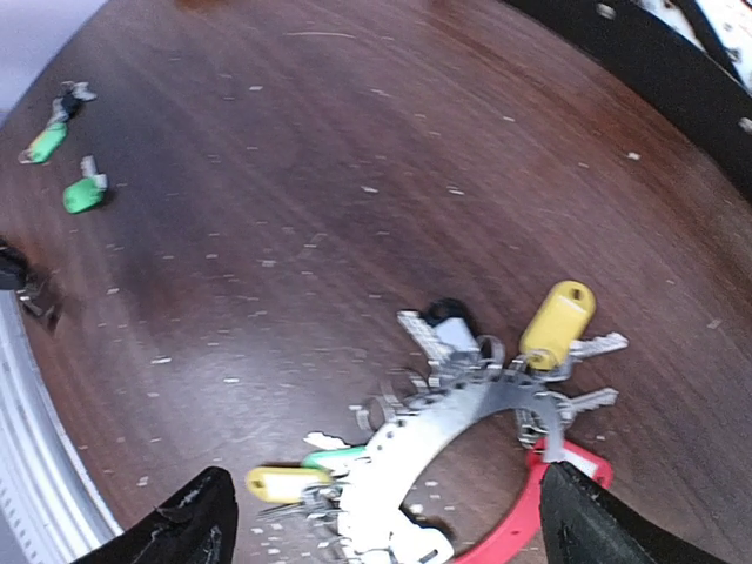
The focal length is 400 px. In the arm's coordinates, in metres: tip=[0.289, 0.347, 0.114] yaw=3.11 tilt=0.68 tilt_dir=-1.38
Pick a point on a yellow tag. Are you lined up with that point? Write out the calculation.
Yellow tag: at (559, 322)
Where the gripper would land, going straight down: (418, 443)
Gap right in the image ≈ 0.070 m
Gap up in the image ≈ 0.054 m
Image right, in the arm's axes = (cos(yaw), sin(yaw)) = (cos(3.11), sin(3.11)) = (-1.000, 0.032)
Image up, in the arm's axes = (-sin(yaw), cos(yaw)) = (-0.032, -1.000)
Move = gap right × image right + gap up × image up = 0.070 × (-1.000, 0.032) + 0.054 × (-0.032, -1.000) = (-0.072, -0.052) m
Target = tip + move = (0.289, 0.347) + (-0.072, -0.052) = (0.217, 0.295) m
Distance to move = √((-0.072)² + (-0.052)²) = 0.089 m
Lined up (within 0.02 m)? 0.089 ≥ 0.02, so no
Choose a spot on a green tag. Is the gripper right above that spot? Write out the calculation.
Green tag: at (82, 194)
Where the gripper would land, going straight down: (418, 443)
Gap right in the image ≈ -0.251 m
Gap up in the image ≈ 0.159 m
Image right, in the arm's axes = (cos(yaw), sin(yaw)) = (cos(3.11), sin(3.11)) = (-1.000, 0.032)
Image up, in the arm's axes = (-sin(yaw), cos(yaw)) = (-0.032, -1.000)
Move = gap right × image right + gap up × image up = -0.251 × (-1.000, 0.032) + 0.159 × (-0.032, -1.000) = (0.246, -0.167) m
Target = tip + move = (0.289, 0.347) + (0.246, -0.167) = (0.535, 0.180) m
Distance to move = √(0.246² + (-0.167)²) = 0.297 m
Lined up (within 0.02 m)? 0.297 ≥ 0.02, so no
